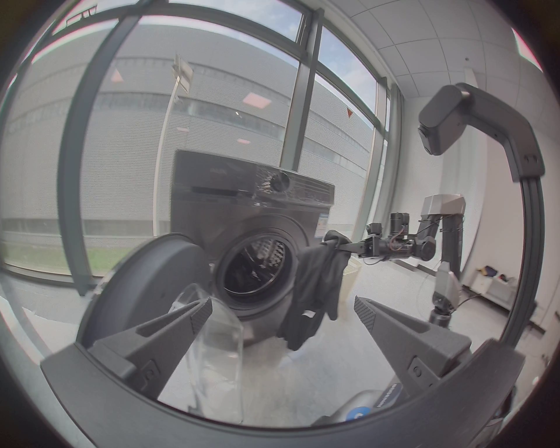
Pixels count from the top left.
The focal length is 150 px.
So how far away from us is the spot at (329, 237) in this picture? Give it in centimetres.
40.3

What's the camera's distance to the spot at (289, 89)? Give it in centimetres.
102.4

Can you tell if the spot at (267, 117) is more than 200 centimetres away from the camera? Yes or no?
No.

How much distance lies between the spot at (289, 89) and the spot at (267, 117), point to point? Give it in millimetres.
392

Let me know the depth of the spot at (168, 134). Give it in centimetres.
69.3

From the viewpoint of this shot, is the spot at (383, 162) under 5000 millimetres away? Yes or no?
Yes.

